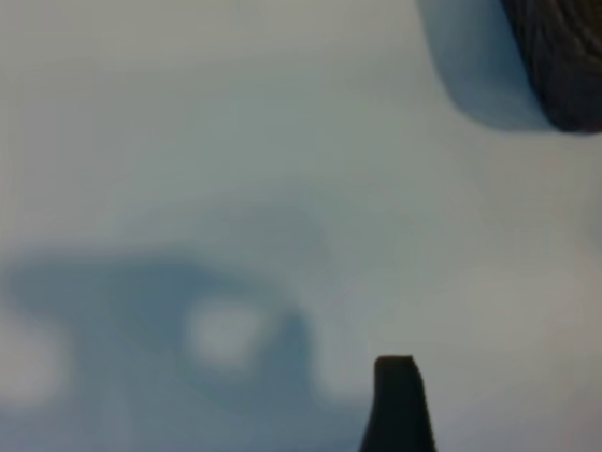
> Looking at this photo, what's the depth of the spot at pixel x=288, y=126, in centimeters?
29.9 centimeters
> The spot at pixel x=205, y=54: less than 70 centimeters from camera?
Yes
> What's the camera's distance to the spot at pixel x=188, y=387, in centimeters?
25.0 centimeters
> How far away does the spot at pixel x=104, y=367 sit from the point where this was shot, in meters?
0.254 meters
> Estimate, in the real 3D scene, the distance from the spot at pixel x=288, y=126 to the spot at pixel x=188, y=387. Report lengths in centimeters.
14.1 centimeters
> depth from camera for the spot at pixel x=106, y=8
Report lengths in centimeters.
32.1 centimeters
